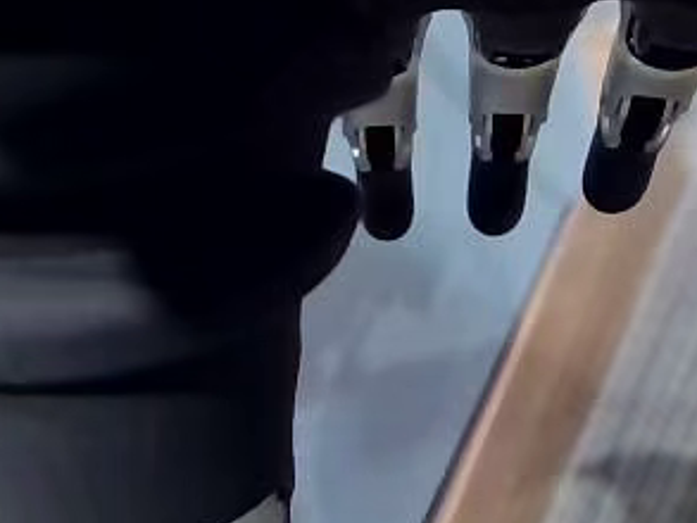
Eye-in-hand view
[request] Estimate the camera's range to point 353,284. Measure in centimeters. Number only.
[reply] 31.5
[request] how far away is point 446,298 from the camera in this shot
Measure in centimeters. Number only.
[reply] 39.2
[request] Guess how far point 162,483 is from the lens. Measure in centimeters. Number only.
[reply] 6.0
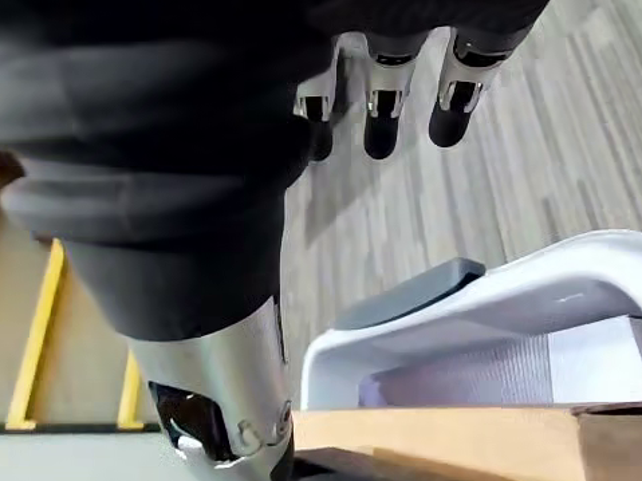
[request] Estimate the camera's range to point 220,279. Measure in centimeters. Number only.
[reply] 6.0
[request] how far away is point 481,52 from the camera in this shot
Measure in centimeters. Number only.
[reply] 11.7
[request] Guess how far point 598,105 is from the lens. Measure in centimeters. Number only.
[reply] 71.8
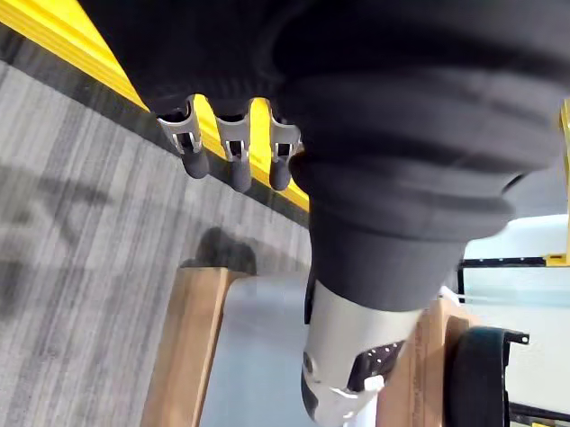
[request] Estimate the camera's range to point 141,199. Measure in centimeters. Number only.
[reply] 57.8
[request] how far away is point 511,52 from the camera in this shot
Measure in centimeters. Number only.
[reply] 3.9
[request] Guess how far point 192,213 is from the lens. Measure in centimeters. Number only.
[reply] 65.4
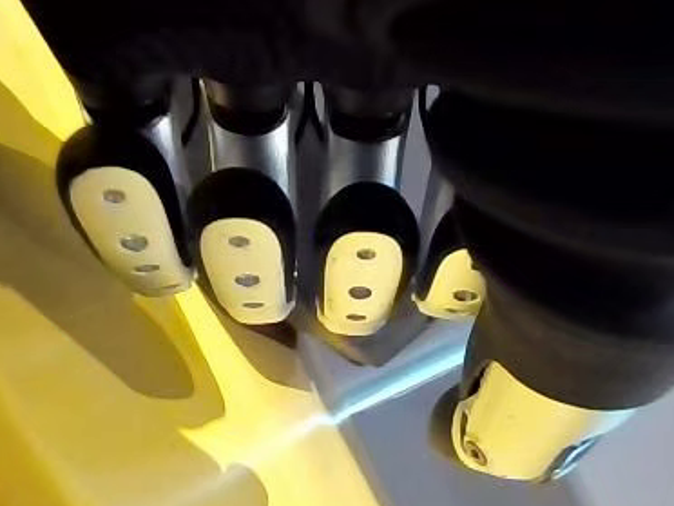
[request] Estimate the camera's range to point 144,258. Measure in centimeters. Number only.
[reply] 11.0
[request] how far away is point 11,98 from the camera in this shot
Measure in centimeters. Number only.
[reply] 15.5
[request] Guess how far point 240,501 is from the lens. Measure in centimeters. Number only.
[reply] 14.2
